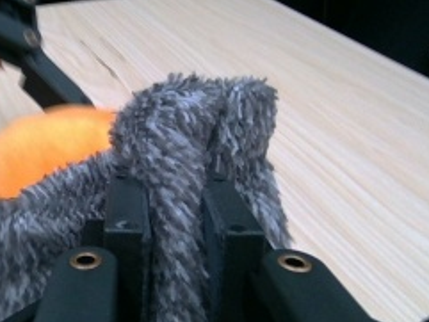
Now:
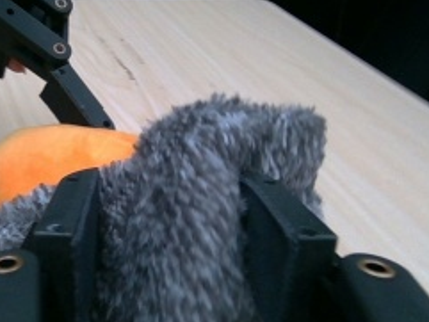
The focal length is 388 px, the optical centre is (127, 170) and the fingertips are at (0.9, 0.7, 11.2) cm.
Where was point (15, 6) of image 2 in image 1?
out of view
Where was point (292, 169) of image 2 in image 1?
[250, 140]
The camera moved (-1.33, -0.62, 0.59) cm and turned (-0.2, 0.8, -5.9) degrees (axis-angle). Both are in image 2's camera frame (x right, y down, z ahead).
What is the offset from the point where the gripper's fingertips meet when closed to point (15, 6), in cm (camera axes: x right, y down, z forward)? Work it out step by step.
In image 1: out of view, so can't triangulate
Depth by eye ≈ 15.3 cm
Right of the camera = (x - centre x) · depth / focal length = (15 - 127) · 15.3 / 388 = -4.4 cm
Down from the camera = (y - centre y) · depth / focal length = (6 - 170) · 15.3 / 388 = -6.5 cm
From the fingertips = (right, down, depth) - fingertips = (-4.4, -6.5, 15.3) - (0.9, 0.7, 11.2) = (-5.3, -7.2, 4.1) cm
Would the fingertips close on that exact spot? no
